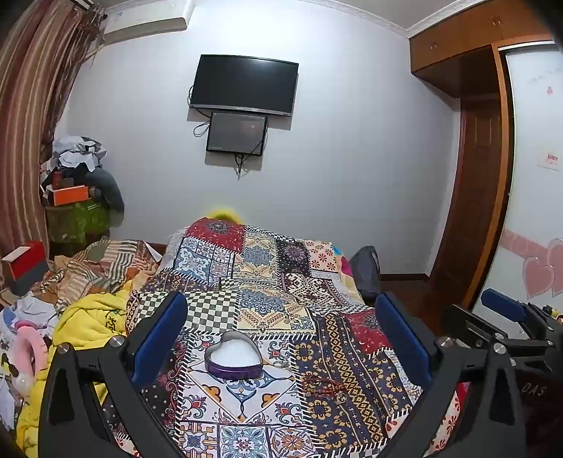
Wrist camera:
Input: is pixel (258,343) closer than 0.79 m to the camera
Yes or no?
Output: yes
Input: Identify whichever of pixel (409,204) and pixel (200,74) lies farther from the camera.
Output: pixel (409,204)
Input: Estimate the distance that separates pixel (409,204) and pixel (371,266). Measure in m.
Output: 0.71
Input: Who's farther from the camera here, pixel (167,112) or pixel (353,141)?
Output: pixel (353,141)
Input: Pixel (371,266) vs pixel (232,120): how much deeper into the scene is the first? Measure in m.
Output: 0.29
